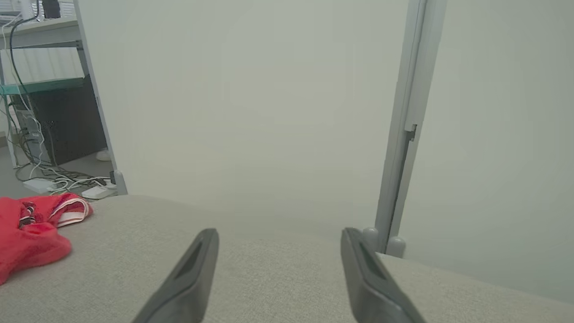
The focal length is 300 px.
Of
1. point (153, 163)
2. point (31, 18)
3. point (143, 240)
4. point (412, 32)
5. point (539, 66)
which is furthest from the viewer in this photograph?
point (31, 18)

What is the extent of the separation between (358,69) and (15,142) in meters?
2.440

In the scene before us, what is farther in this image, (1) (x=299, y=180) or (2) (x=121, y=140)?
(2) (x=121, y=140)

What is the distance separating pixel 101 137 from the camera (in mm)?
2373

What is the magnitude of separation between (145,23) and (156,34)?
0.048m

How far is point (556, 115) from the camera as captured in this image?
53.6 cm

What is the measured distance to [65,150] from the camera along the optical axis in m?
2.090

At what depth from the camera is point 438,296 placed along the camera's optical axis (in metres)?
0.351

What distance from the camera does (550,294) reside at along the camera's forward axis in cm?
59.4

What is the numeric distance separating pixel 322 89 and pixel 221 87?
284 mm

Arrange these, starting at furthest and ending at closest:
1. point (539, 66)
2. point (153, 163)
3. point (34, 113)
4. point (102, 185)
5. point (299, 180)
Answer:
1. point (34, 113)
2. point (102, 185)
3. point (153, 163)
4. point (299, 180)
5. point (539, 66)

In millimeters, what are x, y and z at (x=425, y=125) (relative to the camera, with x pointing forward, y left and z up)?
(635, -274, 70)

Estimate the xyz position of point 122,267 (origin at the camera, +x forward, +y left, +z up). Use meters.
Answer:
(0.378, 0.222, -0.140)

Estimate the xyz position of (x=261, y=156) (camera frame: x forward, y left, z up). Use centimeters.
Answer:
(85.1, 7.6, 1.3)

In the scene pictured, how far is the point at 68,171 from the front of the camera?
1931 millimetres

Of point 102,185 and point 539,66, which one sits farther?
point 102,185

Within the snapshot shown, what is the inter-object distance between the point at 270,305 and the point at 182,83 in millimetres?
756

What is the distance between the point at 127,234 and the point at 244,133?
0.454 meters

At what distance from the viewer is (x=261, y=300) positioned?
323mm

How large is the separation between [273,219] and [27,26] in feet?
4.346

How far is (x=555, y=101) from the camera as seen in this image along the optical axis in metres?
0.532

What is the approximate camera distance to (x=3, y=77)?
5.689ft
